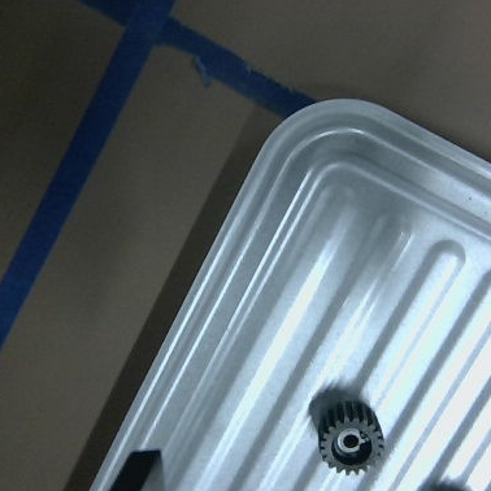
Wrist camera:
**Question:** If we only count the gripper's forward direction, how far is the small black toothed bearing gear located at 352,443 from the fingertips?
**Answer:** 4.2 cm

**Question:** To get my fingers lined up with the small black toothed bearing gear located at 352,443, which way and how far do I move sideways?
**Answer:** 0.6 cm to the right

